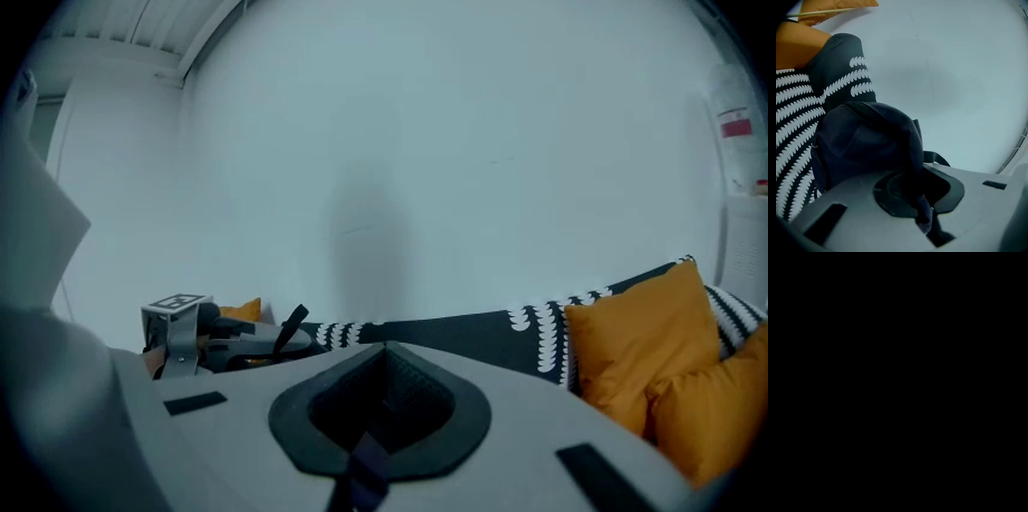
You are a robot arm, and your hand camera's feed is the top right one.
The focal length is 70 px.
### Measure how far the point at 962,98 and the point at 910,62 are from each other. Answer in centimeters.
It's about 34.5 cm.

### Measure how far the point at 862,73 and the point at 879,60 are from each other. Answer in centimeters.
It's about 10.6 cm.

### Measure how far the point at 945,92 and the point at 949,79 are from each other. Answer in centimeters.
It's about 7.2 cm.

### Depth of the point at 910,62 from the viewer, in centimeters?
About 28.4 cm from the camera.

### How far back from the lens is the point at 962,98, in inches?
The camera is 13.0 in from the point at 962,98.

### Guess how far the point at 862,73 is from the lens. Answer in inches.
Somewhere near 11.7 in.

